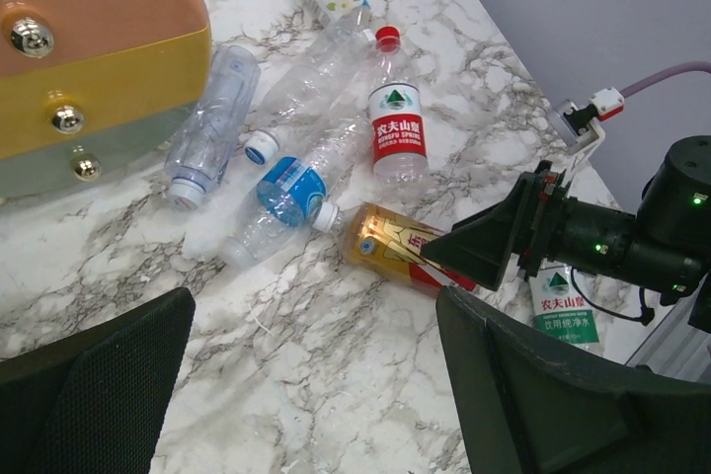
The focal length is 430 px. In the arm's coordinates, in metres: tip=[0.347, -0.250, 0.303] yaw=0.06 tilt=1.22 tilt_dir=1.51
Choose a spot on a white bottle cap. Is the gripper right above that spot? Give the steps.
White bottle cap: pixel (184, 193)
Where the gripper would land: (227, 355)
Offset right in the picture: about -0.054 m
Offset up in the picture: about 0.141 m
Picture right, in the arm's axes = (cos(yaw), sin(yaw)) = (cos(0.06), sin(0.06)) = (0.998, 0.060)
Picture up, in the arm's axes = (-sin(yaw), cos(yaw)) = (-0.060, 0.998)
Move = offset right * picture right + offset up * picture up = -0.054 * (0.998, 0.060) + 0.141 * (-0.060, 0.998) = (-0.062, 0.137) m
Target = tip + move = (0.347, -0.250) + (-0.062, 0.137) = (0.285, -0.113) m
Length of the move = sqrt((-0.062)^2 + 0.137^2) = 0.150 m
Lined up (within 0.02 m)? 0.150 >= 0.02, so no
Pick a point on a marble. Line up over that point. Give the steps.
Marble: pixel (311, 394)
Where the gripper would land: (227, 355)
Offset right in the picture: about 0.085 m
Offset up in the picture: about -0.037 m
Picture right, in the arm's axes = (cos(yaw), sin(yaw)) = (cos(0.06), sin(0.06)) = (0.998, 0.060)
Picture up, in the arm's axes = (-sin(yaw), cos(yaw)) = (-0.060, 0.998)
Move = offset right * picture right + offset up * picture up = 0.085 * (0.998, 0.060) + (-0.037) * (-0.060, 0.998) = (0.087, -0.032) m
Target = tip + move = (0.347, -0.250) + (0.087, -0.032) = (0.434, -0.282) m
Length of the move = sqrt(0.087^2 + (-0.032)^2) = 0.093 m
Lined up to begin with (within 0.02 m)? 0.093 >= 0.02, so no
